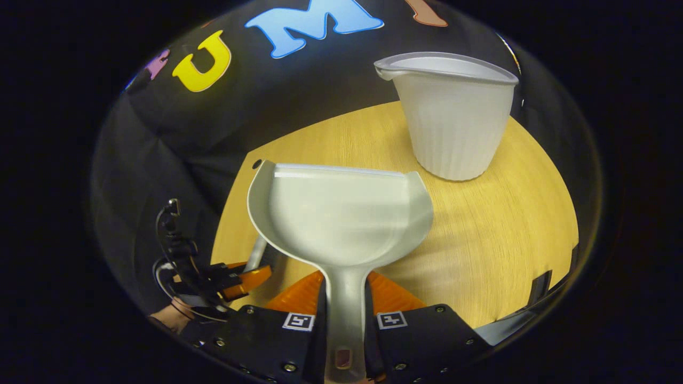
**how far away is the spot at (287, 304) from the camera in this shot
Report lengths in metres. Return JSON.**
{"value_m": 0.080}

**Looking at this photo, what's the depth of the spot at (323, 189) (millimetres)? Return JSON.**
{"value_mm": 197}

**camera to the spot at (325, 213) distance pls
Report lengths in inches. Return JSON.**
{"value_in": 7.4}

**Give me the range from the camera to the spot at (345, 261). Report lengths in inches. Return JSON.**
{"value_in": 6.2}

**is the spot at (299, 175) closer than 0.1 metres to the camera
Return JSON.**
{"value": false}

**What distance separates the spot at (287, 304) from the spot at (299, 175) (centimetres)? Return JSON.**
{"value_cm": 16.9}

